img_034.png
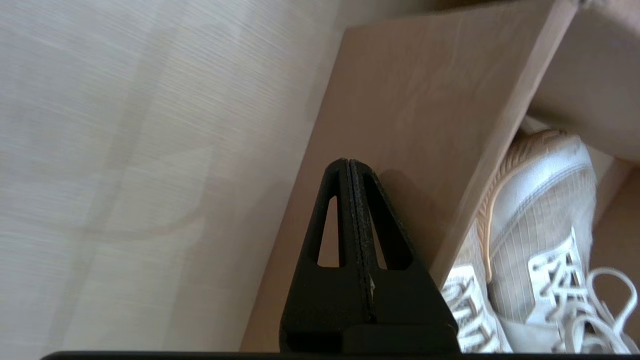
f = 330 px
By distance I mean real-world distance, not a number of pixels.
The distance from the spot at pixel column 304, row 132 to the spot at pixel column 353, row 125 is 4.7 centimeters.
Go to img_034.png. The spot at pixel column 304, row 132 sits 19.8 centimeters from the camera.
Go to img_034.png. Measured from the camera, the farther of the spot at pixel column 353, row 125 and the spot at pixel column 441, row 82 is the spot at pixel column 353, row 125.
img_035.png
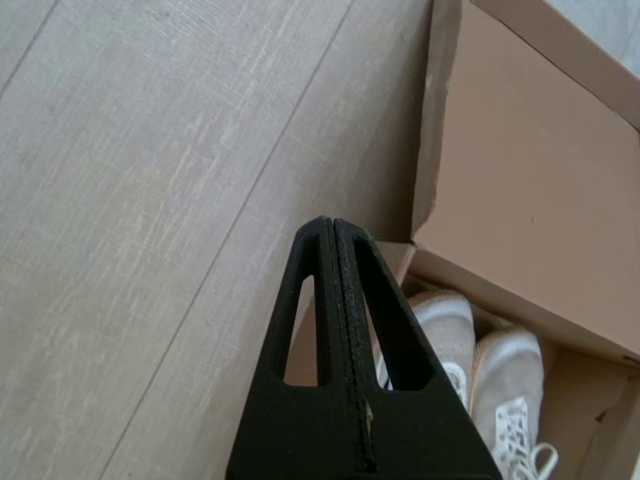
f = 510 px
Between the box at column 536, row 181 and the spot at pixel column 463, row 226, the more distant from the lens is the box at column 536, row 181.
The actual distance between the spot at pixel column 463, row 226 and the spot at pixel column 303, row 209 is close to 14.0 centimeters.
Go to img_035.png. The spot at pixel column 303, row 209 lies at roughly 44.6 centimeters from the camera.
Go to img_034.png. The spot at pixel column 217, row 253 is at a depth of 20.0 centimeters.
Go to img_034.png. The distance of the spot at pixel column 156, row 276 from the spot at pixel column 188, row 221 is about 3.8 centimeters.
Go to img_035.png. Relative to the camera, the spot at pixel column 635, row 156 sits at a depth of 54.6 centimeters.
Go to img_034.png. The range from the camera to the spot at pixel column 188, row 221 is 18.7 centimeters.
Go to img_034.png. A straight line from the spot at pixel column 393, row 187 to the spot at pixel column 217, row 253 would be 12.6 centimeters long.
